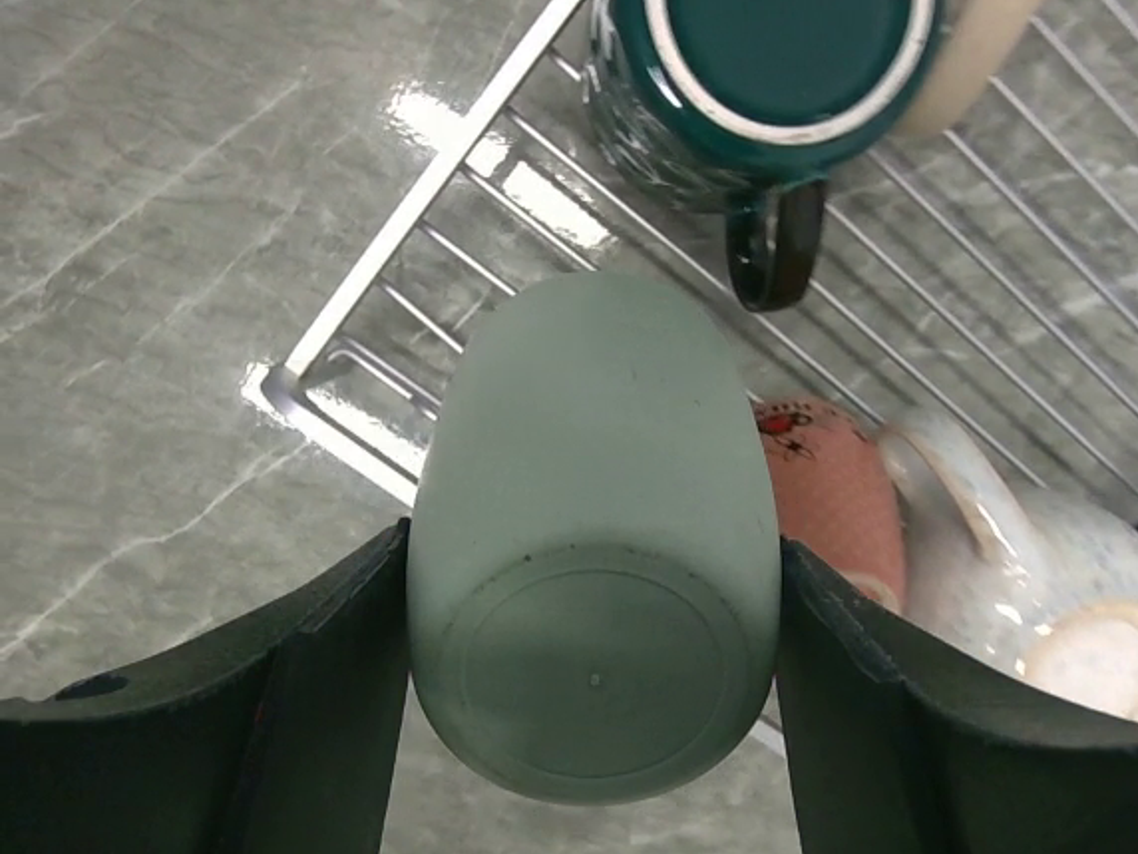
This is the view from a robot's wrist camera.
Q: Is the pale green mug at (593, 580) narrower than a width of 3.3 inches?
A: yes
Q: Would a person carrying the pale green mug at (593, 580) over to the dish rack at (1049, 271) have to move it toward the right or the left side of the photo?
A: right
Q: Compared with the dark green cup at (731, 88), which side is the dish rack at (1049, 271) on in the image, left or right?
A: right
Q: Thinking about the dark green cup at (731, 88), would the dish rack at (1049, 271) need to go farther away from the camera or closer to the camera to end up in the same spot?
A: closer
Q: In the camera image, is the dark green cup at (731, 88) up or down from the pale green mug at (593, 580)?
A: up
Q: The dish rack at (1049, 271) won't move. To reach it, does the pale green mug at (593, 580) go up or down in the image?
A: up
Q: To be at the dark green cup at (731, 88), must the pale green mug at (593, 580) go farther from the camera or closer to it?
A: farther
